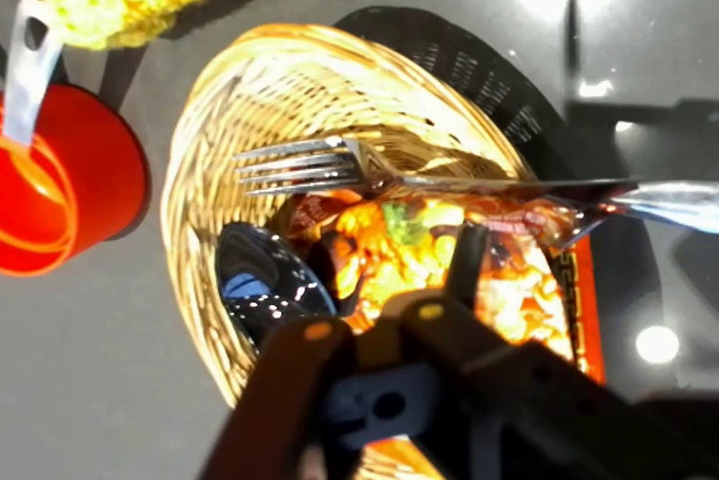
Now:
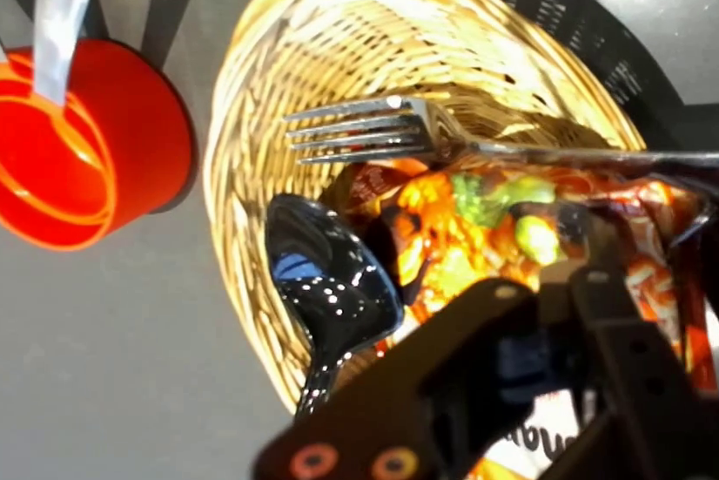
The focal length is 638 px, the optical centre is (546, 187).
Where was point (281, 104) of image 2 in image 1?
[231, 145]
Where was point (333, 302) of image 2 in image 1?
[277, 317]
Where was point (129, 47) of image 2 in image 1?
[88, 91]
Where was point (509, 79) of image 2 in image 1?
[429, 122]
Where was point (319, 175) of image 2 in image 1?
[263, 205]
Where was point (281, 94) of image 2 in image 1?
[232, 137]
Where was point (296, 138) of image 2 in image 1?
[244, 173]
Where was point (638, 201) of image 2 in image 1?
[524, 223]
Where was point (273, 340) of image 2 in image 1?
[222, 353]
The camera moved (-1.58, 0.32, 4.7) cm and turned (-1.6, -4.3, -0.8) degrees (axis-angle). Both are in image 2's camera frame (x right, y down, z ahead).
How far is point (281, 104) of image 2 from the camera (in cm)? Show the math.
In image 1: (231, 145)
Lens distortion: small
With the camera's turn undone = (231, 145) rotated by (1.6, 4.3, 0.8) degrees = (289, 125)
Shift in y = 125 - 104 = 21 px
Pixels from centre = 125 - 187 = -62 px
Depth = (focal length × move down - pixels from centre × move ahead) / shift = (638 × 0.32 - (-62) × 4.7) / 21 = (204.16 - (-291.4)) / 21 = 495.56 / 21 = 23.6 cm
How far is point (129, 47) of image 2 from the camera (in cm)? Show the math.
In image 1: (88, 91)
Lens distortion: small
With the camera's turn undone = (88, 91) rotated by (1.6, 4.3, 0.8) degrees = (157, 72)
Shift in x = 157 - 129 = 28 px
Pixels from centre = 157 - 546 = -389 px
Depth = (focal length × move right - pixels from centre × move ahead) / shift = (638 × (-1.58) - (-389) × 4.7) / 28 = (-1008.04 - (-1828.3)) / 28 = 820.26 / 28 = 29.3 cm
